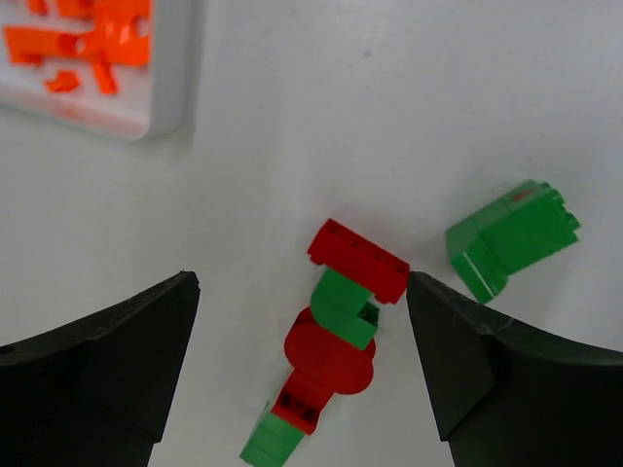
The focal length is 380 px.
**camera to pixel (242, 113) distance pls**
24.8 cm

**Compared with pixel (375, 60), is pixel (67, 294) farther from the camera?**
yes

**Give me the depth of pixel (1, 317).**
39.8 cm

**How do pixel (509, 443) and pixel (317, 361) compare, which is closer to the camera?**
pixel (509, 443)

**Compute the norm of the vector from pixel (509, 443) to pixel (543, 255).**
15.3 cm

